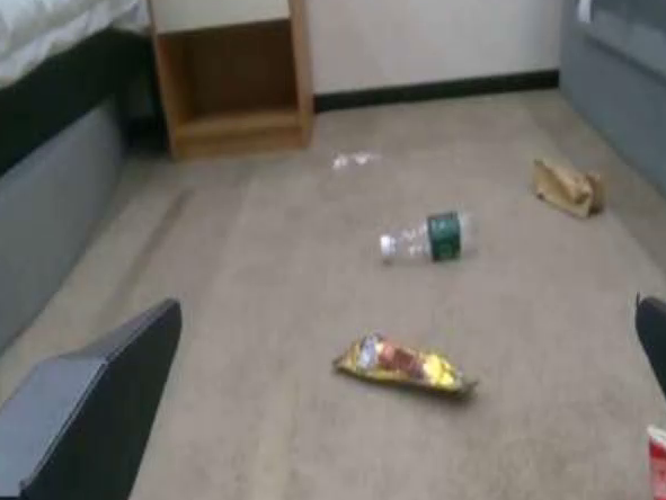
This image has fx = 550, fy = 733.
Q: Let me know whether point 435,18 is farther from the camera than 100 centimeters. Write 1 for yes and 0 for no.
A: 1
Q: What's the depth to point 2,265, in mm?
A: 958 millimeters
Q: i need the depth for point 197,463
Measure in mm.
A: 687 millimeters
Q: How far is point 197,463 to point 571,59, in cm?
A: 145.9 centimeters
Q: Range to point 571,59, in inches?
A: 65.3 inches
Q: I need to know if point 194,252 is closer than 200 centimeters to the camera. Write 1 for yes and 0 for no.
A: 1
